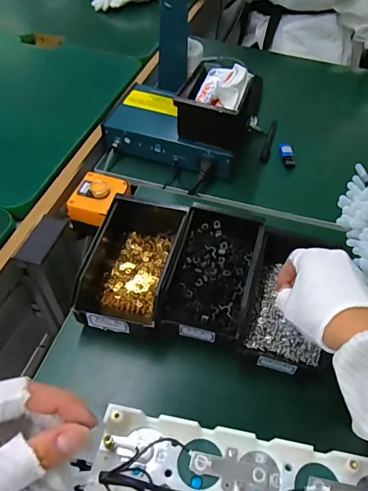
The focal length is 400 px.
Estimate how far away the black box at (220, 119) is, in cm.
69.1
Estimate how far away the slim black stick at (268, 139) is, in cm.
78.3
